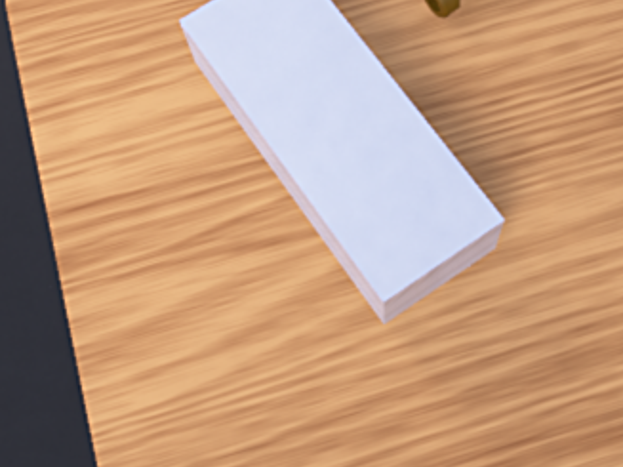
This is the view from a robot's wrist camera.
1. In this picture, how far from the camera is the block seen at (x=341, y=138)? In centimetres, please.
That's 35 centimetres.
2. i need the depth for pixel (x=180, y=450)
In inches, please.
It's roughly 14 inches from the lens.
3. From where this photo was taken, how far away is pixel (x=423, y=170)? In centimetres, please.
It's roughly 34 centimetres from the lens.
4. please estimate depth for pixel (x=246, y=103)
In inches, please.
That's 14 inches.
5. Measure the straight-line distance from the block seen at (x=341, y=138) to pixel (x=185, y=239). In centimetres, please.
About 8 centimetres, straight-line.
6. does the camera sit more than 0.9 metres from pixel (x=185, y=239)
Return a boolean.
false
